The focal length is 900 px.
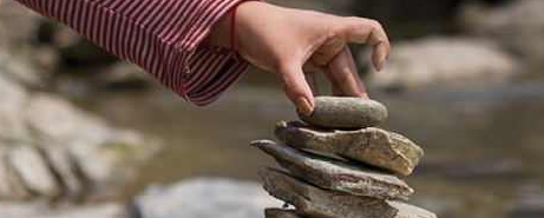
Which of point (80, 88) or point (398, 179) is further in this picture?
point (80, 88)

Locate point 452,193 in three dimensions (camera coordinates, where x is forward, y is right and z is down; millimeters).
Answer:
(5505, 1118, 526)

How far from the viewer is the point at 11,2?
49.8 ft

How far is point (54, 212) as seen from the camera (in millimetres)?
4692

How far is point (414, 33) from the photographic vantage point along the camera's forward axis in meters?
16.7

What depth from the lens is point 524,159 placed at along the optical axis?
21.4 ft

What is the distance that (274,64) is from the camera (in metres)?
2.10

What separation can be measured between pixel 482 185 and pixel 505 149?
135cm

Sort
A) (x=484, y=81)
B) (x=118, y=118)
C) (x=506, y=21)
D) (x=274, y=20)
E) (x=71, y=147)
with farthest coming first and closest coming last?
(x=506, y=21), (x=484, y=81), (x=118, y=118), (x=71, y=147), (x=274, y=20)

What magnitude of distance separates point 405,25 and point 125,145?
1205 cm

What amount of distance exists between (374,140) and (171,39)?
0.55 metres

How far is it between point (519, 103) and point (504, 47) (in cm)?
506

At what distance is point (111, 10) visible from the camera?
86.7 inches

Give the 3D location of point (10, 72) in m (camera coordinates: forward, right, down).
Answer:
(10.29, -2.94, -0.41)

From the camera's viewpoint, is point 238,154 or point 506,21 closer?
point 238,154

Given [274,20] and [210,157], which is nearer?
[274,20]

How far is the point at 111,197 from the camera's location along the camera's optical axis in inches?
219

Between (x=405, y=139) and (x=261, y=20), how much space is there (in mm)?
463

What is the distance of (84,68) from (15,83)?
4.88m

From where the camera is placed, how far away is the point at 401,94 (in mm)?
10555

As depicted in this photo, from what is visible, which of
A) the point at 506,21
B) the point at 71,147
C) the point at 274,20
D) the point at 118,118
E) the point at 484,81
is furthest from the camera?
the point at 506,21

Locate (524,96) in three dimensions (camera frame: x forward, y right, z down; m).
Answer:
(9.93, 2.82, -0.15)

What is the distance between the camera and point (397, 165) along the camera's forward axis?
2.22 m
